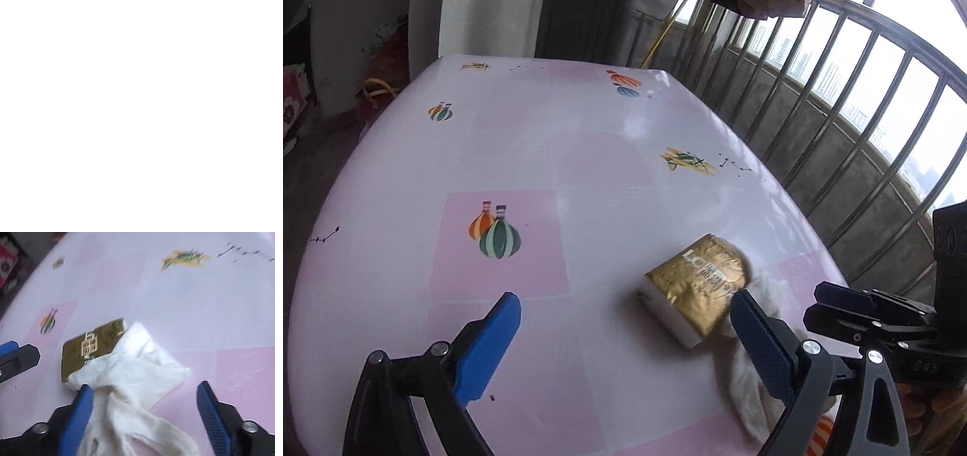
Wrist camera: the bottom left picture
### Tell me how far into the scene the gold packet at (x=92, y=347) sits, measured from the camera.
Options: 52.9 inches | 14.7 inches | 27.8 inches | 7.7 inches
7.7 inches

### Tell me how far into the scene the white glove at (x=132, y=404) sits, measured from the camera.
Options: 2.0 inches | 3.5 inches | 10.7 inches | 6.1 inches
6.1 inches

### Tell me how far into the scene the spot at (x=227, y=344) sits, measured from the camera.
Options: 13.8 inches | 6.9 inches | 3.5 inches
6.9 inches

### Tell me how far into the scene the spot at (x=155, y=286) sits, measured from the camera.
Options: 10.3 inches | 16.3 inches
10.3 inches

### Tell me how far into the scene the spot at (x=88, y=343) sits, measured from the camera.
Options: 2.5 inches | 8.0 inches | 4.4 inches
8.0 inches

### Tell me how far into the scene the spot at (x=236, y=432) sits, measured from the camera.
Options: 2.9 inches | 4.8 inches
2.9 inches

### Q: distance between the spot at (x=227, y=344) and the gold packet at (x=92, y=347)?
Options: 3.2 inches | 5.0 inches
5.0 inches

